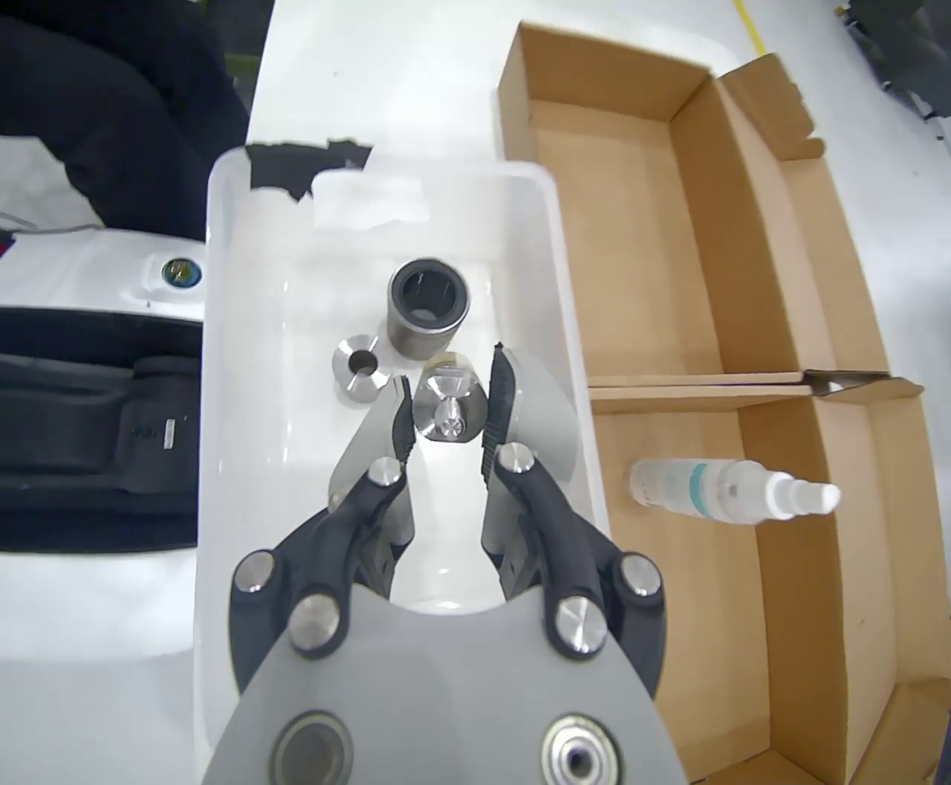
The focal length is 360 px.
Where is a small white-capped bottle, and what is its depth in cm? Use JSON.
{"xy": [734, 491], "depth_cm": 19.7}
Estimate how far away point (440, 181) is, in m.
0.218
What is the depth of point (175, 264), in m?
0.474
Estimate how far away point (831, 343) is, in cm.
38.2
